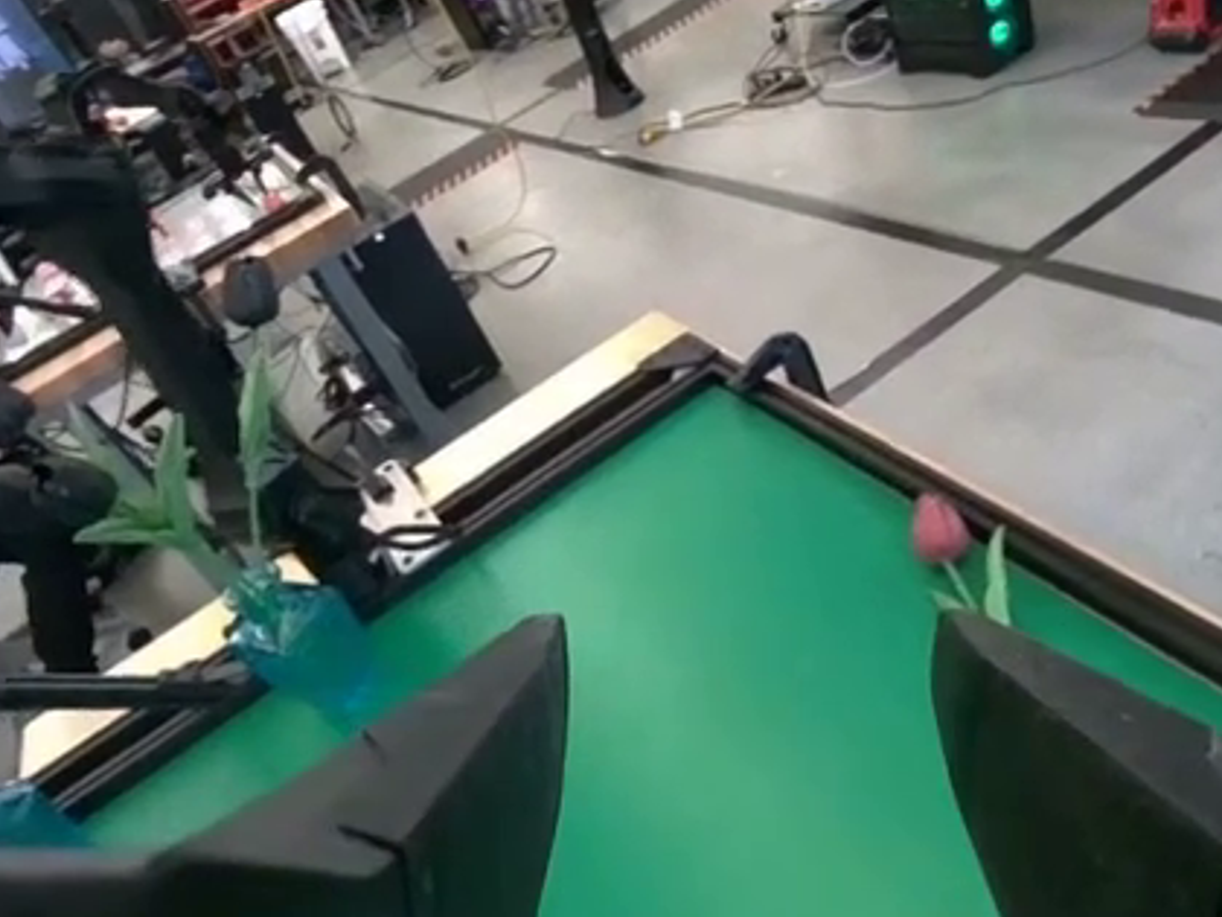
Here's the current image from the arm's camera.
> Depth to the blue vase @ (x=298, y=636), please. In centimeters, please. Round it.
approx. 67 cm
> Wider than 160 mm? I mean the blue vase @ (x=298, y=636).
no
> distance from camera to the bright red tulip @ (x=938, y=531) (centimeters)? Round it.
approx. 59 cm
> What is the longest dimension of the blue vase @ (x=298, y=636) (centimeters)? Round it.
approx. 13 cm
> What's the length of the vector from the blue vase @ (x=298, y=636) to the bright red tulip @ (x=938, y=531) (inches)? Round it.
approx. 18 in
